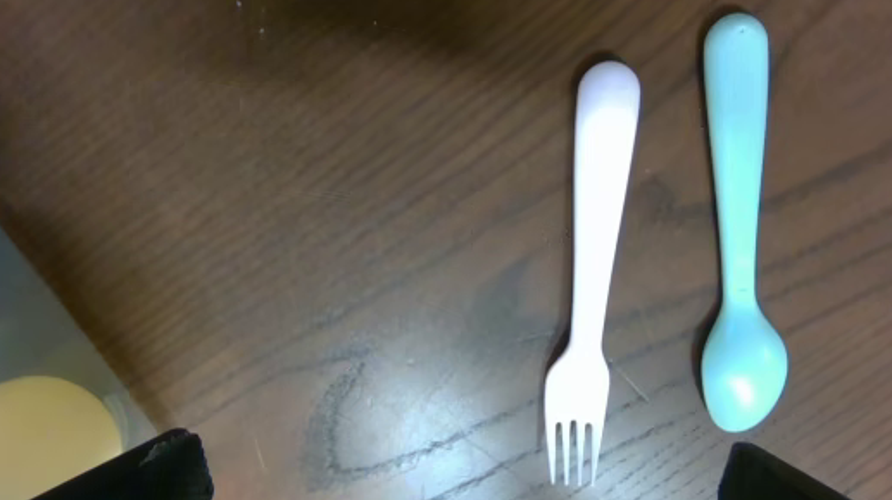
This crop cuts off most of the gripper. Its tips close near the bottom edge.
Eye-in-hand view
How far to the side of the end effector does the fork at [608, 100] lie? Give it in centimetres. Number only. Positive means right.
5.2
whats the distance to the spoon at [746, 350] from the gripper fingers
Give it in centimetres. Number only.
16.1
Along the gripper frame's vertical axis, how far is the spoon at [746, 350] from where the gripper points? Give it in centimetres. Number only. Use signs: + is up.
-4.2
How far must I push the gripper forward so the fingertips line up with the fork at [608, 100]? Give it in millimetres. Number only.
129
